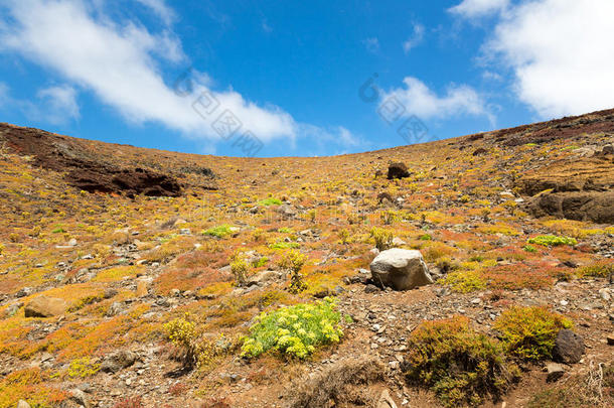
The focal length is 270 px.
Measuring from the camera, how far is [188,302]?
9.70 metres

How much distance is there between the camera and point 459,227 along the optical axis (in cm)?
1568

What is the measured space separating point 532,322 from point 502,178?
75.0 feet

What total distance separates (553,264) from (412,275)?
465 centimetres

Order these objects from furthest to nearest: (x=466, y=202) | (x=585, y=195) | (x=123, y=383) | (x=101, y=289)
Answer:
(x=466, y=202)
(x=585, y=195)
(x=101, y=289)
(x=123, y=383)

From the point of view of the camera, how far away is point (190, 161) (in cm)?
5166

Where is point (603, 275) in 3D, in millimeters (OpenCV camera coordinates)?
(8119, 1957, 7508)

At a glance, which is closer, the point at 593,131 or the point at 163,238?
the point at 163,238

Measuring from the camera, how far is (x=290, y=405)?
15.7ft

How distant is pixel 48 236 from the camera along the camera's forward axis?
63.0 feet

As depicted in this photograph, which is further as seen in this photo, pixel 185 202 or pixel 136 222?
pixel 185 202

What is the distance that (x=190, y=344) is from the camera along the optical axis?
6461mm

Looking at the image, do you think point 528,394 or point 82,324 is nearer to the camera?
point 528,394

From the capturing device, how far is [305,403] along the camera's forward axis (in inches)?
189

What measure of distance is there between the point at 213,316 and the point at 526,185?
884 inches

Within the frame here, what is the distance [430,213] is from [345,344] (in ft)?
49.4

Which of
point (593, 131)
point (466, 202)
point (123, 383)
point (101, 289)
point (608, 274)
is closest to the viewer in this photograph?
point (123, 383)

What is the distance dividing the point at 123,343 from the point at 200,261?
18.8 ft

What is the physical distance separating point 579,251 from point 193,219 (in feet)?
75.7

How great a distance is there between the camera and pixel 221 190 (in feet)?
124

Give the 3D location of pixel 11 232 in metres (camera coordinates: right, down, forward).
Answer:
(-20.51, 1.96, 19.03)

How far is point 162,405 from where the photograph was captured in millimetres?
5227

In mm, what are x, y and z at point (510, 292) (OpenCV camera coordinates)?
(5467, 2376, 7352)
